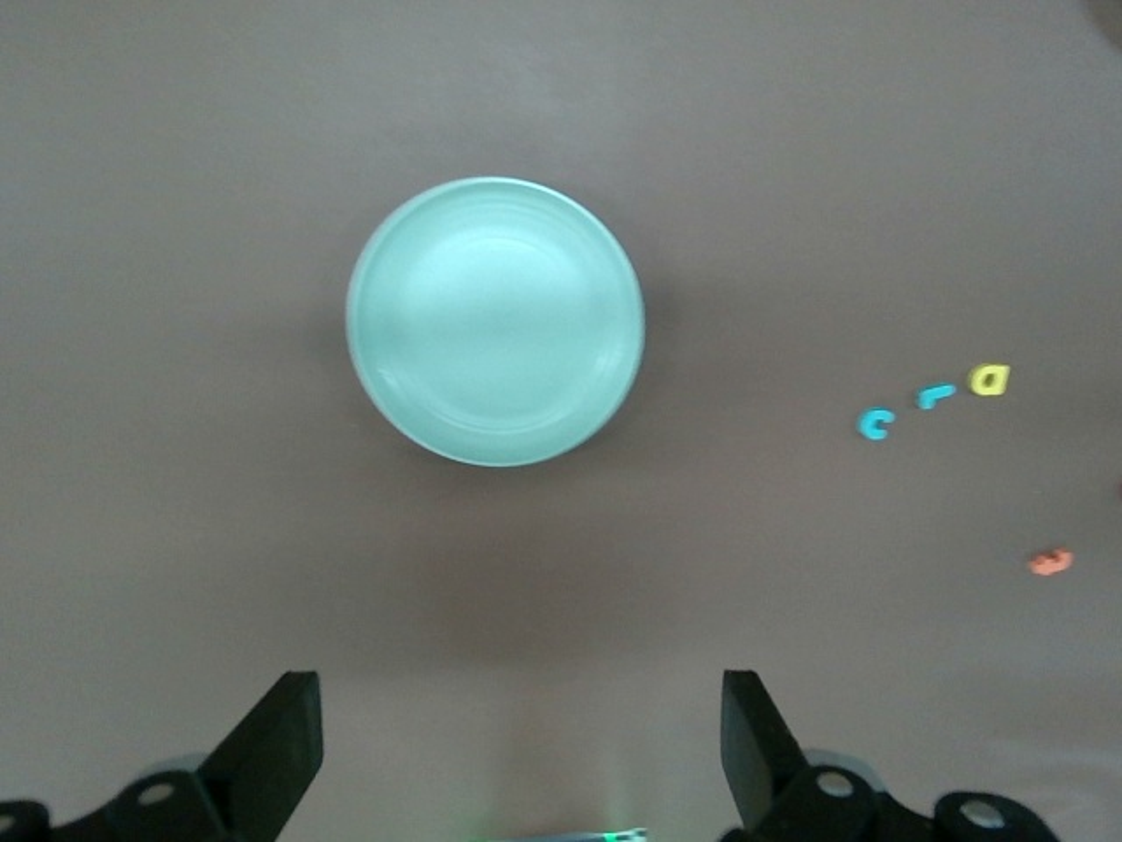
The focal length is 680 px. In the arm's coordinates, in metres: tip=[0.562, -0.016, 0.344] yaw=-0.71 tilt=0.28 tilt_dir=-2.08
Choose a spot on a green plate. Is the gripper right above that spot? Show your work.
Green plate: at (495, 321)
Going straight down, the gripper lands at: (522, 344)
Offset right in the image ≈ -0.019 m
Offset up in the image ≈ 0.017 m
Image right, in the arm's axes = (cos(yaw), sin(yaw)) = (cos(-0.71), sin(-0.71)) = (0.758, -0.652)
Image up, in the arm's axes = (-sin(yaw), cos(yaw)) = (0.652, 0.758)
Move = offset right × image right + offset up × image up = -0.019 × (0.758, -0.652) + 0.017 × (0.652, 0.758) = (-0.003, 0.025) m
Target = tip + move = (0.562, -0.016) + (-0.003, 0.025) = (0.559, 0.009) m
Length of the move = √((-0.003)² + 0.025²) = 0.025 m
Lined up (within 0.02 m)? 0.025 ≥ 0.02, so no
